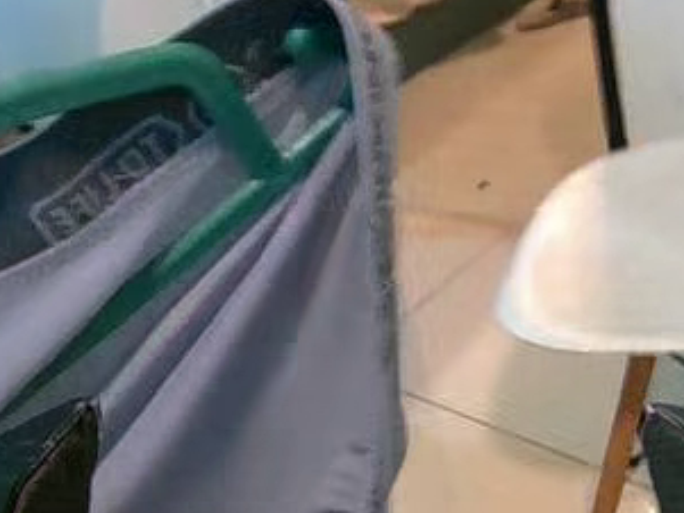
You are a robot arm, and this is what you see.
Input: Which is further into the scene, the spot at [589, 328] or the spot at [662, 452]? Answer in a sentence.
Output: When the spot at [589, 328] and the spot at [662, 452] are compared by camera distance, the farther is the spot at [589, 328].
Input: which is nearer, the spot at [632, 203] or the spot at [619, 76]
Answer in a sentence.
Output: Out of the spot at [632, 203] and the spot at [619, 76], closest to the camera is the spot at [632, 203].
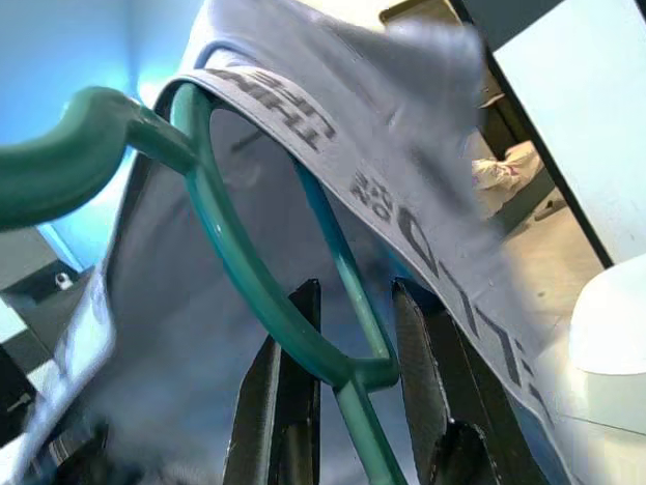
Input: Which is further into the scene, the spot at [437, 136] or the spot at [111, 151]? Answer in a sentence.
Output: When the spot at [437, 136] and the spot at [111, 151] are compared by camera distance, the farther is the spot at [437, 136].
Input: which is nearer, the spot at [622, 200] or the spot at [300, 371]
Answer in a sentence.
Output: Out of the spot at [622, 200] and the spot at [300, 371], closest to the camera is the spot at [300, 371].
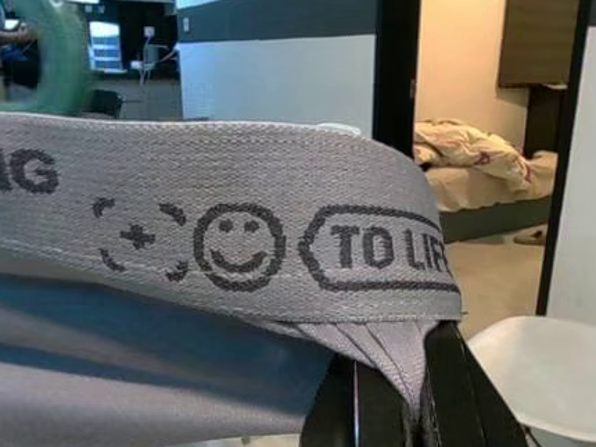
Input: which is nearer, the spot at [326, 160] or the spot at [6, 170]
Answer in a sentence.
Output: Out of the spot at [326, 160] and the spot at [6, 170], closest to the camera is the spot at [326, 160].
